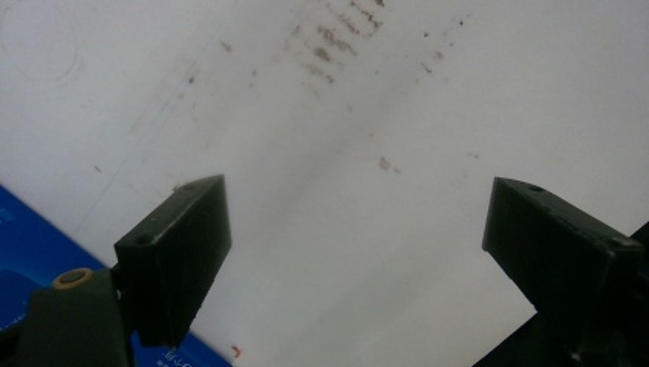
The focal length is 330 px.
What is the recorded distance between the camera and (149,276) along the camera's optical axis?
0.07 m

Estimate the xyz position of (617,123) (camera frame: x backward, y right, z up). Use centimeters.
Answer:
(-20.9, 18.6, 3.9)

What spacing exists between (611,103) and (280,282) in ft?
0.81

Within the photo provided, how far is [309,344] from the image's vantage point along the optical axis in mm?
258

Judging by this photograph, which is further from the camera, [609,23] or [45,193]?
[45,193]

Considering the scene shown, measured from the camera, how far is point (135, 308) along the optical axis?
6.9 cm

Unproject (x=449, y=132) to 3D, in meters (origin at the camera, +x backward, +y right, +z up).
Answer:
(-0.215, 0.081, 0.033)

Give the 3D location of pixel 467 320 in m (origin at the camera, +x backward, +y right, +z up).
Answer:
(-0.247, 0.107, -0.102)

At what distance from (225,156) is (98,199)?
0.10m

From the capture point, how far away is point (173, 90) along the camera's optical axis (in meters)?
0.22

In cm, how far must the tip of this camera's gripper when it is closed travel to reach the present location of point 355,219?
12.0

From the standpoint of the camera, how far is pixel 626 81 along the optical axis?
0.20 metres

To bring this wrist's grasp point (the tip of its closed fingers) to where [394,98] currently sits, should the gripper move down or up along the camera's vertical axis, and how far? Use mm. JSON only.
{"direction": "up", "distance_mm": 62}

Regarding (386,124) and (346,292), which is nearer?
(386,124)

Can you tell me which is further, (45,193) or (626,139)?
(45,193)

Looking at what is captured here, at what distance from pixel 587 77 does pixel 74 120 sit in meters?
0.33

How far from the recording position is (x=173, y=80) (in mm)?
215

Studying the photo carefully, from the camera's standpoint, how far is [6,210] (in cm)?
22.9

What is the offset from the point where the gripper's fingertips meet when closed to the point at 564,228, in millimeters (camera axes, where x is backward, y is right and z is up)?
(42, 43, -2)

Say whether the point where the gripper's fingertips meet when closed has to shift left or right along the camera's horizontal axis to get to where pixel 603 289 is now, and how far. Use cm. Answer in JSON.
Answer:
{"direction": "right", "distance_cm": 4.4}

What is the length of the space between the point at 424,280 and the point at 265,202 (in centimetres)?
12.8

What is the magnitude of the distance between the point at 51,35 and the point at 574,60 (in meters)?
0.33

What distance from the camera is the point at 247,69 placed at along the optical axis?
8.32 inches

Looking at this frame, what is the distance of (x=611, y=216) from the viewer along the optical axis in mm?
223

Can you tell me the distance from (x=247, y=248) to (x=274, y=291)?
3.9 centimetres
